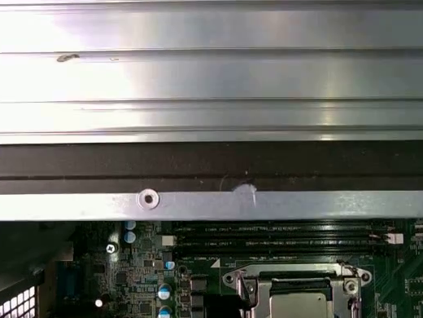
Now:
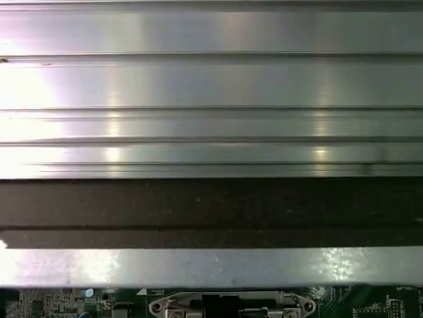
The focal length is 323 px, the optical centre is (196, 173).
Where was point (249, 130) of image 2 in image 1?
[300, 120]
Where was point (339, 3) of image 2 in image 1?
[385, 2]
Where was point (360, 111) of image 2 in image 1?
[403, 101]
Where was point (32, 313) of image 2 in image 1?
[117, 284]
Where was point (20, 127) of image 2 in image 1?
[89, 118]
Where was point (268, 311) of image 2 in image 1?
[331, 280]
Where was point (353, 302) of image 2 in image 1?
[405, 274]
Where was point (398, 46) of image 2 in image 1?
out of view
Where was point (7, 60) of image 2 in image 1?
[78, 56]
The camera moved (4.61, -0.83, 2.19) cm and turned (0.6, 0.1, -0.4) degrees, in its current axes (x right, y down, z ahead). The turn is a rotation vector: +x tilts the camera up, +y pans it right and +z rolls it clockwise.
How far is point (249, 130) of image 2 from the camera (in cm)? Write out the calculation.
In image 1: (300, 120)
Lens distortion: small
Corrected for the turn = (300, 120) rotated by (-0.6, -0.1, 0.4) degrees = (300, 124)
Disparity in x = 300 - 249 = 51 px
Pixels from centre = 300 - 196 = 104 px
Depth = (focal length × move right - pixels from centre × move ahead) / disparity = (323 × 4.61 - 104 × 2.19) / 51 = (1489.03 - 227.76) / 51 = 1261.27 / 51 = 24.7 cm
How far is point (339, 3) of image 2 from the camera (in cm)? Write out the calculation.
In image 1: (385, 2)
Lens distortion: small
Corrected for the turn = (385, 2) rotated by (-0.6, -0.1, 0.4) degrees = (384, 8)
Disparity in x = 384 - 339 = 45 px
Pixels from centre = 384 - 196 = 188 px
Depth = (focal length × move right - pixels from centre × move ahead) / disparity = (323 × 4.61 - 188 × 2.19) / 45 = (1489.03 - 411.72) / 45 = 1077.31 / 45 = 23.9 cm
